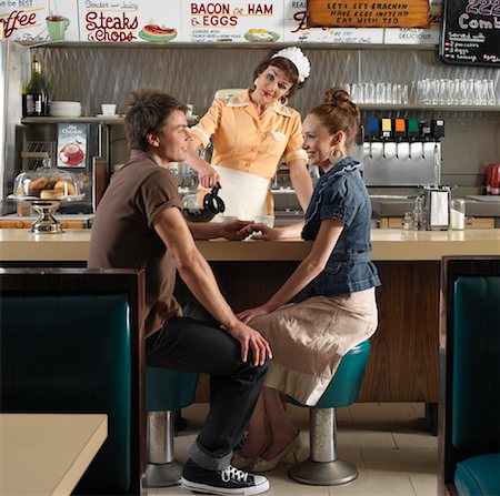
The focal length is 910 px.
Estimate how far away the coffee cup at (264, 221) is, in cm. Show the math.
Endpoints: (253, 220), (274, 221)
True size ≈ 9.3 cm
Apparent size = √((274 − 253)² + (221 − 220)²) = 21 px
Distance = focal length × true size / apparent size = 910 × 9.3 / 21 = 403.0 cm
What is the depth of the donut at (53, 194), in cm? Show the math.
Endpoints: (39, 194), (64, 194)
True size ≈ 10.6 cm
Apparent size = 64 − 39 = 25 px
Distance = focal length × true size / apparent size = 910 × 10.6 / 25 = 385.8 cm
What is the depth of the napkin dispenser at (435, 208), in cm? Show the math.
Endpoints: (437, 187), (437, 230)
True size ≈ 19.0 cm
Apparent size = 230 − 187 = 43 px
Distance = focal length × true size / apparent size = 910 × 19.0 / 43 = 402.1 cm
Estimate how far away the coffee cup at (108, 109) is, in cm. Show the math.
Endpoints: (101, 109), (116, 109)
True size ≈ 11.6 cm
Apparent size = 116 − 101 = 15 px
Distance = focal length × true size / apparent size = 910 × 11.6 / 15 = 703.7 cm
